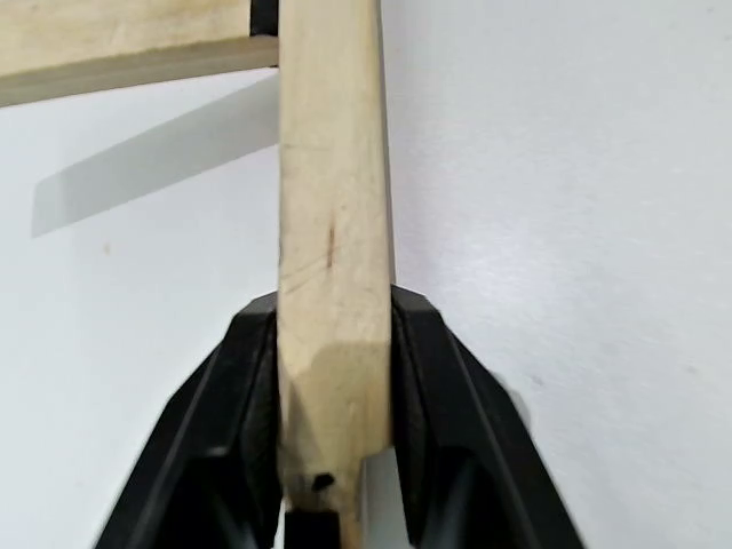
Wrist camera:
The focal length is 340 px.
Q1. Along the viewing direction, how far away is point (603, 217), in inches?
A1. Looks like 3.9 inches.

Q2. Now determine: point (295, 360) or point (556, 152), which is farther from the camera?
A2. That's point (556, 152).

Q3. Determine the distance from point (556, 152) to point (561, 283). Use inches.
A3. It comes to 1.6 inches.

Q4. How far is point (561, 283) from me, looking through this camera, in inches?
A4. Its depth is about 3.8 inches.

